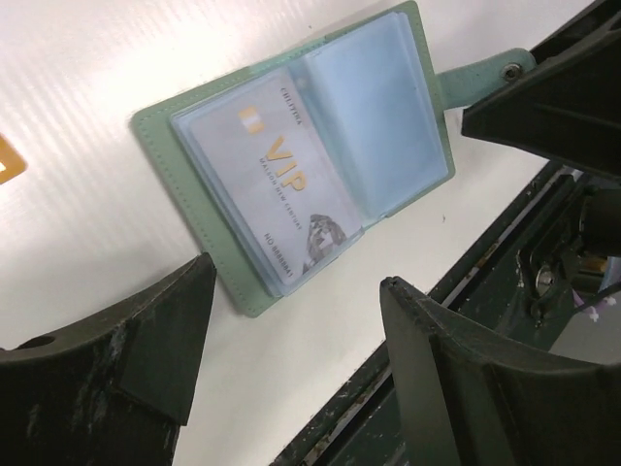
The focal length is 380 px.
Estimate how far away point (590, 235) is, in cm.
34.1
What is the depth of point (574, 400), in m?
0.046
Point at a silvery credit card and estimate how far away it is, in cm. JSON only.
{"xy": [255, 135], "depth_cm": 17.2}
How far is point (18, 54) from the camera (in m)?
0.132
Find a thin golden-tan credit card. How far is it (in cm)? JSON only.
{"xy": [12, 164], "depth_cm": 13.3}
